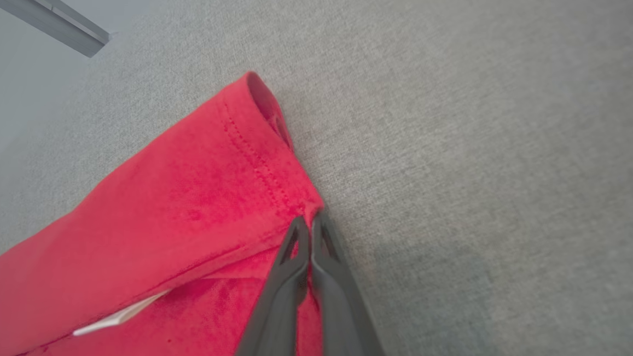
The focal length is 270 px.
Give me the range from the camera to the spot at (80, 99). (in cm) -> 23.2cm.
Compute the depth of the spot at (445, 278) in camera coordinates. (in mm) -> 87mm.
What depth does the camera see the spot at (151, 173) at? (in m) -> 0.124m.
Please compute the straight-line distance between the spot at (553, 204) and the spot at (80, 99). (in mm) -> 329mm.
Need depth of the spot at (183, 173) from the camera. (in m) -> 0.118m.
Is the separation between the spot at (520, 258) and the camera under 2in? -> No.
